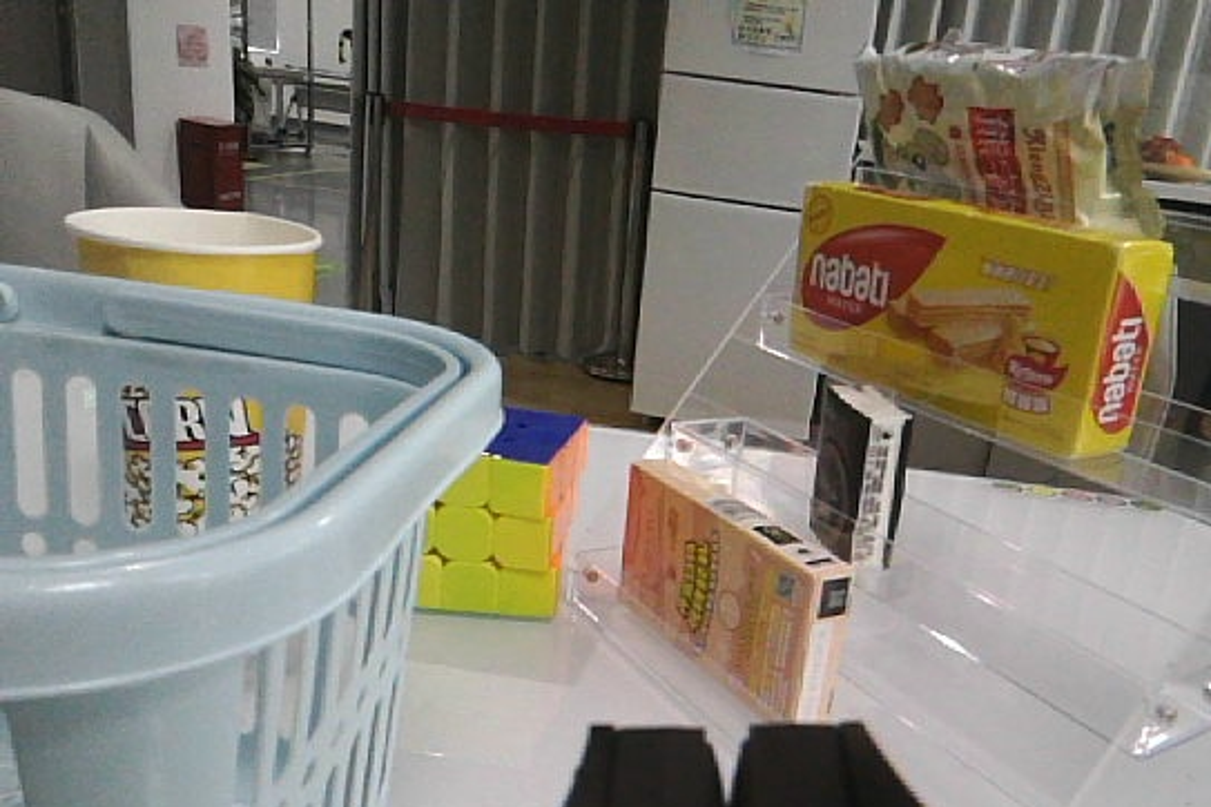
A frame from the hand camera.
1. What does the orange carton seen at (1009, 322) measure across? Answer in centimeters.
The real width of the orange carton seen at (1009, 322) is roughly 9.0 cm.
